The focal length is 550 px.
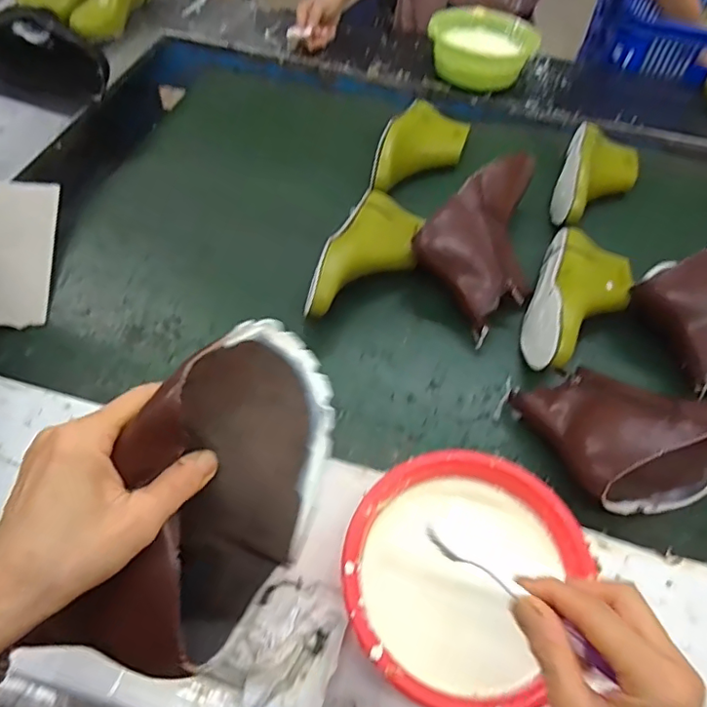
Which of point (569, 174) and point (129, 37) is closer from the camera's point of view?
point (569, 174)

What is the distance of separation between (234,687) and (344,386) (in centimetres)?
31.3

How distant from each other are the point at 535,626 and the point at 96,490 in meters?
0.249

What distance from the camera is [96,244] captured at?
753mm

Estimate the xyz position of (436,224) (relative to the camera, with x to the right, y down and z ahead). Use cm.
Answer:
(10.4, -16.1, 68.5)

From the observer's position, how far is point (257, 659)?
0.411m

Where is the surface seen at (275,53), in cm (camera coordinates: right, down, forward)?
(-14.3, -55.2, 102.0)

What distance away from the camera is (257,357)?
362mm

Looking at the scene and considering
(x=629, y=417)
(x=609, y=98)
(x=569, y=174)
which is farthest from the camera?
(x=609, y=98)

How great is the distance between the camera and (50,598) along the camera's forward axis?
0.260 m

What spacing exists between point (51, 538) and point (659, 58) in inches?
50.35

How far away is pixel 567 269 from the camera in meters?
0.674

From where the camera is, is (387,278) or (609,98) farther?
(609,98)

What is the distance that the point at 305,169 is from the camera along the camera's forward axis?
856 millimetres

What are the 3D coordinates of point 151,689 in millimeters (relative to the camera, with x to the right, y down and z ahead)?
(-157, 262, 423)

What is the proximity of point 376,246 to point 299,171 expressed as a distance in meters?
0.232

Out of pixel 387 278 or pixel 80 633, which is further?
pixel 387 278

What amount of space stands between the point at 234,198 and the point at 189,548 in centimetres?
55.0

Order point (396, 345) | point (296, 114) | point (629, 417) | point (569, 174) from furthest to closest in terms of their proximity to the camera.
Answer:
point (296, 114), point (569, 174), point (396, 345), point (629, 417)

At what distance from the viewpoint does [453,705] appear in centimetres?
36.8

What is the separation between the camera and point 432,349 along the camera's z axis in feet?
2.214

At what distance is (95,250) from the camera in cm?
74.7

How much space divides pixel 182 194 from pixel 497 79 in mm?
569
